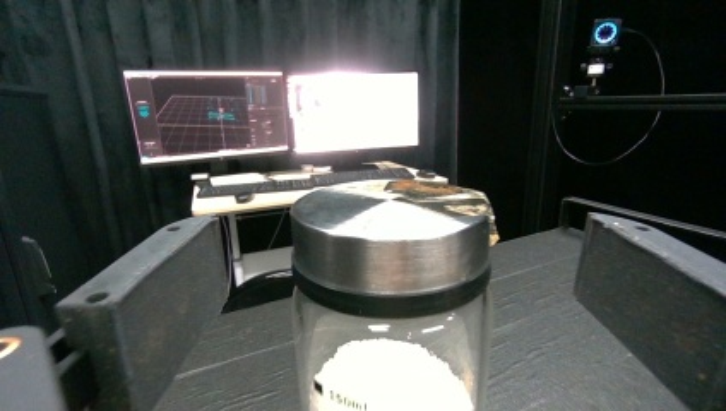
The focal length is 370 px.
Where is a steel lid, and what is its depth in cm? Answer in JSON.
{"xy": [391, 235], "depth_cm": 9.8}
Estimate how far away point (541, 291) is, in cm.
25.7
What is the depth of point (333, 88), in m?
1.80
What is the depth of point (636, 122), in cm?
108.5
